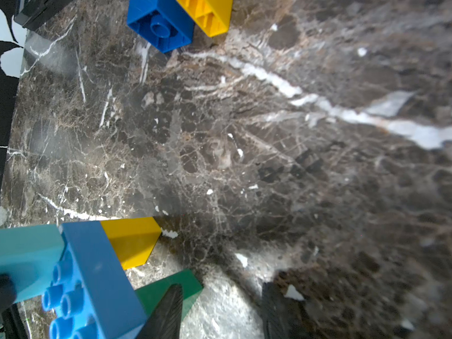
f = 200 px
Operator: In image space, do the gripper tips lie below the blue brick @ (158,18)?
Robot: yes
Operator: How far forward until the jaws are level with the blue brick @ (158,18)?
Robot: 96mm
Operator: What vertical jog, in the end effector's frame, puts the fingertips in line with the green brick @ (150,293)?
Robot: 8mm down
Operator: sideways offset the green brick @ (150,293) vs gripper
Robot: 36mm left
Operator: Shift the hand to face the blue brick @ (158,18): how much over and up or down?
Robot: 41mm left, then 118mm up
